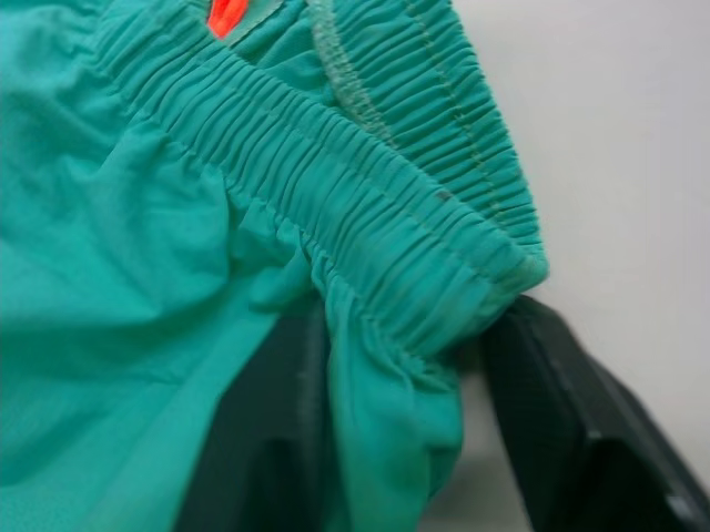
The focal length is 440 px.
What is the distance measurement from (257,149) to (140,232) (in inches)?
1.22

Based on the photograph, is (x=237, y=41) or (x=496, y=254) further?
(x=237, y=41)

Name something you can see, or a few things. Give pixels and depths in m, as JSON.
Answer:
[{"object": "shorts", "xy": [222, 211], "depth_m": 0.092}]

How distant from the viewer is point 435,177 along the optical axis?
85mm

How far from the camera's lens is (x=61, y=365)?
0.090 meters

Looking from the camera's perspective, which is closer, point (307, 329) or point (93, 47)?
point (307, 329)

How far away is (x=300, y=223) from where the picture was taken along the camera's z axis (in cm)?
8.7

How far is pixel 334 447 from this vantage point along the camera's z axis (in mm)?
68

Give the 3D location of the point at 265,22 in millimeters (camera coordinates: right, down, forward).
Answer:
(-20, -56, 100)

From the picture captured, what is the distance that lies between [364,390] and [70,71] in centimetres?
9.9

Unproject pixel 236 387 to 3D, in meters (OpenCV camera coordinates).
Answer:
(-0.016, 0.017, 0.062)

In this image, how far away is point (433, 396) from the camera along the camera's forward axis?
7.4 centimetres

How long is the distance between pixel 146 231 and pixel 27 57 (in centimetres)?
5.3

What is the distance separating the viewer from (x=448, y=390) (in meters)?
0.075

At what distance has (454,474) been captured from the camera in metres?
0.087

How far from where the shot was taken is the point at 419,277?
0.241 feet

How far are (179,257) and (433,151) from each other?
0.057 metres
